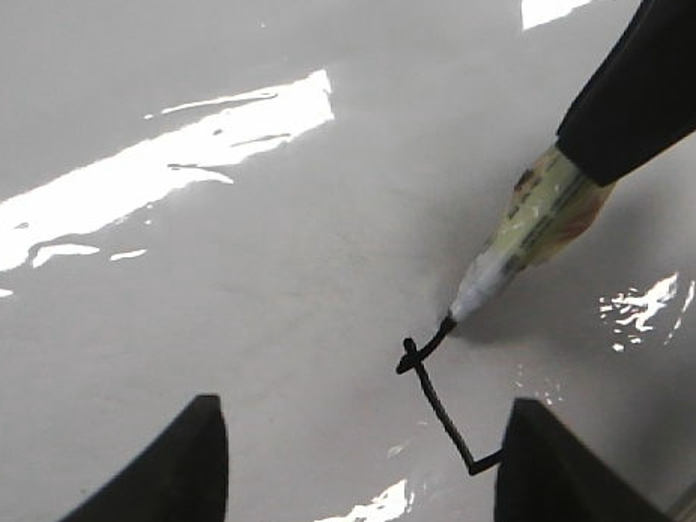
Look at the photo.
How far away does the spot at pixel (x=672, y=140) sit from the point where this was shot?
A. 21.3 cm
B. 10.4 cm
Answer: A. 21.3 cm
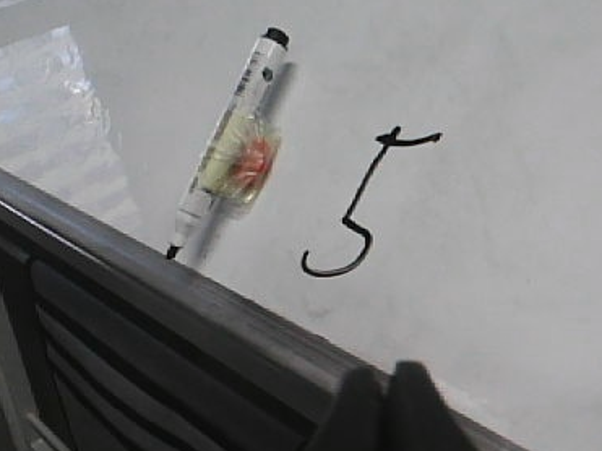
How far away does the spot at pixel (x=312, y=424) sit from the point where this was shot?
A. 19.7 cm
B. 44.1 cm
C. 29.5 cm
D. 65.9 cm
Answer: B. 44.1 cm
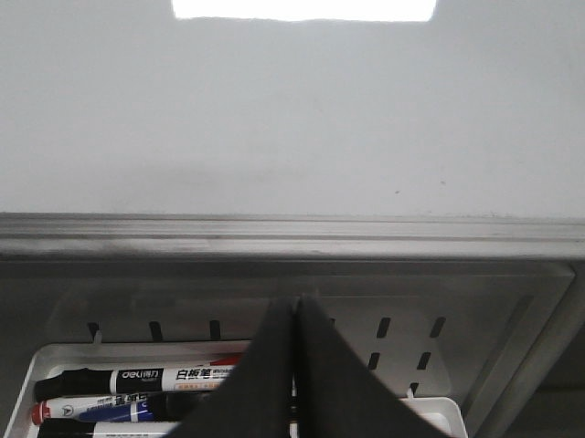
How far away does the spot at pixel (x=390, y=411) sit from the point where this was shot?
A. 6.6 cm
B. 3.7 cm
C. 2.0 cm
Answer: A. 6.6 cm
